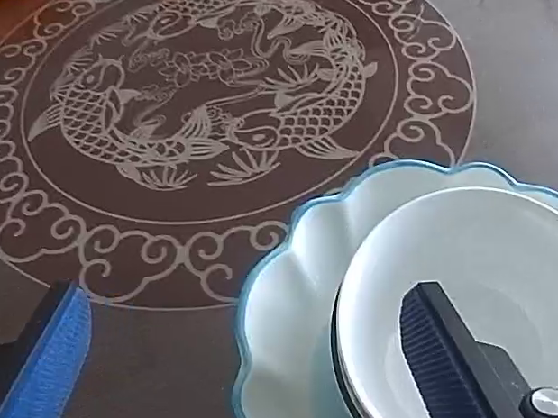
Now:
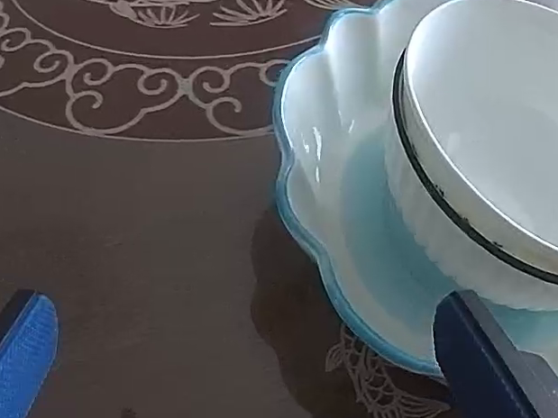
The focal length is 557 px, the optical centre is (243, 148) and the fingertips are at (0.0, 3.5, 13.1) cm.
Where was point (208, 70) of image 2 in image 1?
[204, 236]
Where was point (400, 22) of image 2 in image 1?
[369, 207]
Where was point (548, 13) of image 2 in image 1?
[508, 194]
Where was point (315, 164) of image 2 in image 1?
[279, 357]
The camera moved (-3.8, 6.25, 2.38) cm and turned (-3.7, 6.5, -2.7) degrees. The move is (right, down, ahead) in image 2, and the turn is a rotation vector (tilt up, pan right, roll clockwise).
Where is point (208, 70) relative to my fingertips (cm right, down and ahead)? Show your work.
Same point in image 1: (204, 236)
Lens distortion: small
With the camera's turn undone = (204, 236) rotated by (3.7, -6.5, 2.7) degrees = (137, 197)
Disparity in y = 197 − 70 = 127 px
Pixels from centre = 197 − 148 = 49 px
Depth = (focal length × move down − pixels from centre × move ahead) ÷ disparity = (557 × 6.25 − 49 × 2.38) ÷ 127 = (3481.25 − 116.62) ÷ 127 = 3364.63 ÷ 127 = 26.5 cm
Right of the camera = (x − centre x) × depth ÷ focal length = (208 − 243) × 26.5 ÷ 557 = -1.7 cm
Down from the camera = (y − centre y) × depth ÷ focal length = (70 − 148) × 26.5 ÷ 557 = -3.7 cm
From the fingertips = (right, down, depth) − fingertips = (-1.7, -3.7, 26.5) − (0.0, 3.5, 13.1) = (-1.7, -7.2, 13.4) cm
Is that point where the fingertips would close? no
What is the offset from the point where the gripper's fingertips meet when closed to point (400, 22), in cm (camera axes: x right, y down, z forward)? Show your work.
Same point in image 1: (369, 207)
Lens distortion: small
With the camera's turn undone = (369, 207) rotated by (3.7, -6.5, 2.7) degrees = (302, 174)
Disparity in y = 174 − 22 = 152 px
Pixels from centre = 174 − 148 = 26 px
Depth = (focal length × move down − pixels from centre × move ahead) ÷ disparity = (557 × 6.25 − 26 × 2.38) ÷ 152 = (3481.25 − 61.88) ÷ 152 = 3419.37 ÷ 152 = 22.5 cm
Right of the camera ≈ 6.7 cm
Down from the camera ≈ -5.3 cm
From the fingertips = (right, down, depth) − fingertips = (6.7, -5.3, 22.5) − (0.0, 3.5, 13.1) = (6.7, -8.8, 9.4) cm
Is that point where the fingertips would close? no
